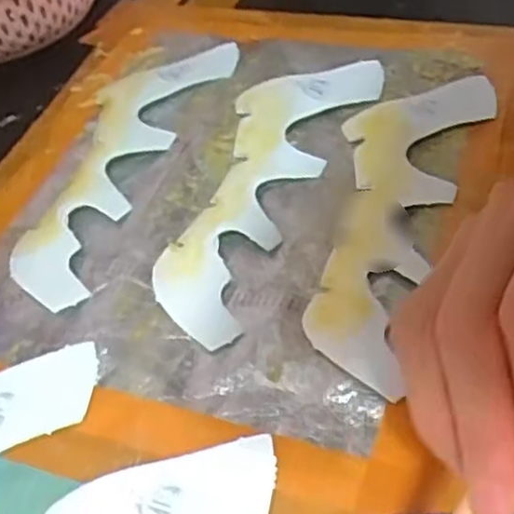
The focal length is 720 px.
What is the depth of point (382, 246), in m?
0.39
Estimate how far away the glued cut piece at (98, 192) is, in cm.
44.0
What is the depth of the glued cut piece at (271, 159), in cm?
41.4
